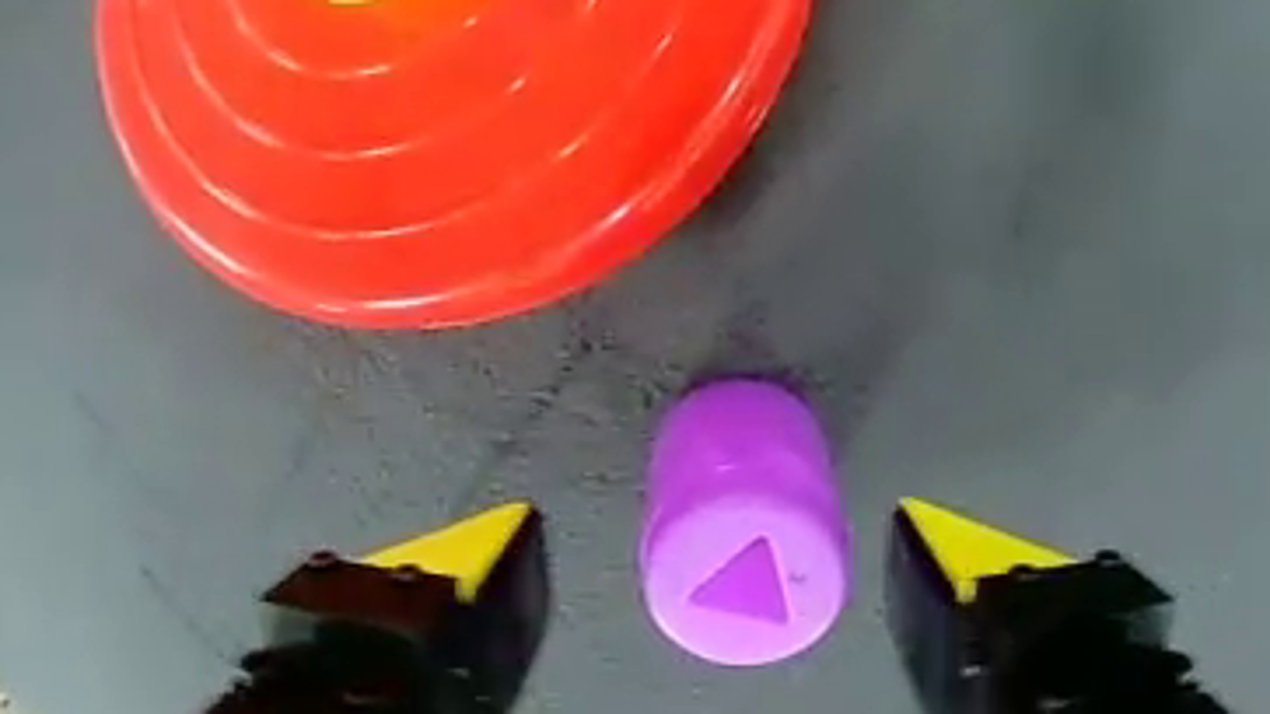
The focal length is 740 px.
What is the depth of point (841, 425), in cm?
15.2
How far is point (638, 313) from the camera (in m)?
0.150
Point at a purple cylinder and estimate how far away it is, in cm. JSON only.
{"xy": [750, 544], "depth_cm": 10.2}
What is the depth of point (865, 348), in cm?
15.1
